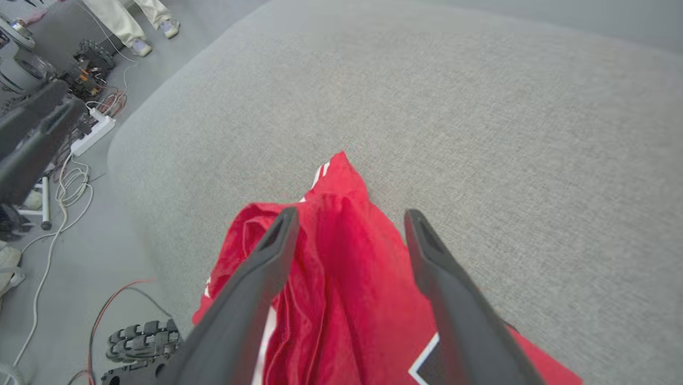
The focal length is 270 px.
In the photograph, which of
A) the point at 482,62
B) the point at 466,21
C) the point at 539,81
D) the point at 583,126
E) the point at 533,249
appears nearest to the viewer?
the point at 533,249

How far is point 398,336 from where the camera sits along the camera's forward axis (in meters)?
0.14

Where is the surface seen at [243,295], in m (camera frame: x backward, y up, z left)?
(-0.068, -0.027, 0.026)

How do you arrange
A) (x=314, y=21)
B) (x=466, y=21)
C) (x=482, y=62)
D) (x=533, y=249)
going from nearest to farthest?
(x=533, y=249) → (x=482, y=62) → (x=466, y=21) → (x=314, y=21)

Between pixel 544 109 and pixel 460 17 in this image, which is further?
pixel 460 17

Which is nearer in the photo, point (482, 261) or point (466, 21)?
point (482, 261)

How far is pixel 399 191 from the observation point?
0.722 ft

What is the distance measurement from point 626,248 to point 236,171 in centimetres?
33.6

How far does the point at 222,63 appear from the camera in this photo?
17.44 inches

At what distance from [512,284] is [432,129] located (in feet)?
0.46

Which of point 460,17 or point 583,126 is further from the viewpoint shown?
point 460,17

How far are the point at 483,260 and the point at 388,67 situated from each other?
22.7 centimetres

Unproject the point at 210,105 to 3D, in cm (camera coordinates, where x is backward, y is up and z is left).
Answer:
(-38.8, 12.9, 19.5)

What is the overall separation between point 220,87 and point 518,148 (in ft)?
1.32

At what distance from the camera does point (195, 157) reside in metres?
0.34

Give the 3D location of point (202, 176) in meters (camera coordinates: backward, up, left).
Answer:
(-0.323, 0.020, 0.172)

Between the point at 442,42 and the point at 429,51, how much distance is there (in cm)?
2.0

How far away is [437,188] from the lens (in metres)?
0.21

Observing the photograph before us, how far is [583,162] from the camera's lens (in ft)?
0.61

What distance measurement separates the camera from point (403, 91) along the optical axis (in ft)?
0.89

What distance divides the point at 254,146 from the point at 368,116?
0.455 ft

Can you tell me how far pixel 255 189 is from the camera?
10.96 inches

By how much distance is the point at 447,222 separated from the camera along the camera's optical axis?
19.6 cm
